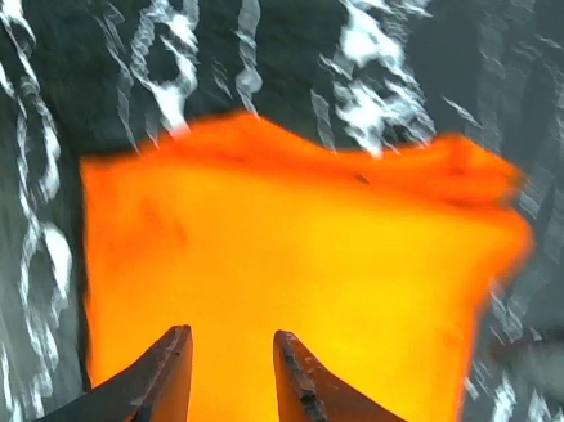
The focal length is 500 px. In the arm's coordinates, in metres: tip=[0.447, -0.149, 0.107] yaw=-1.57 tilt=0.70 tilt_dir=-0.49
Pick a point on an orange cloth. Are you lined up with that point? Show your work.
Orange cloth: pixel (235, 230)
Spot straight below the gripper: (163, 270)
Error right in the image ≈ 0.032 m
Error up in the image ≈ 0.017 m
Image right, in the arm's axes = (cos(yaw), sin(yaw)) = (cos(-1.57), sin(-1.57)) = (0.001, -1.000)
Image up, in the arm's axes = (-sin(yaw), cos(yaw)) = (1.000, 0.001)
Move = error right × image right + error up × image up = 0.032 × (0.001, -1.000) + 0.017 × (1.000, 0.001) = (0.017, -0.032) m
Goal = tip + move = (0.447, -0.149) + (0.017, -0.032) = (0.464, -0.181) m
Length of the move = √(0.017² + (-0.032)²) = 0.036 m
Lined up (within 0.02 m)? 0.036 ≥ 0.02, so no
